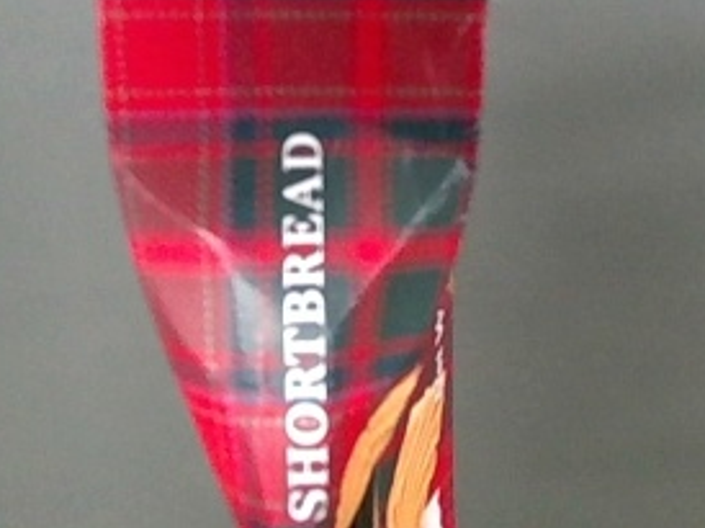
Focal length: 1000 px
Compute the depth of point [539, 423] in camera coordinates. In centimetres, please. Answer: 49.9
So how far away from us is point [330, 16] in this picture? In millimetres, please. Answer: 110
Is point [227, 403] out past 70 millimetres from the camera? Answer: yep
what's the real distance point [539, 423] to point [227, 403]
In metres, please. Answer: 0.399
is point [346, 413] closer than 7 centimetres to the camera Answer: nope
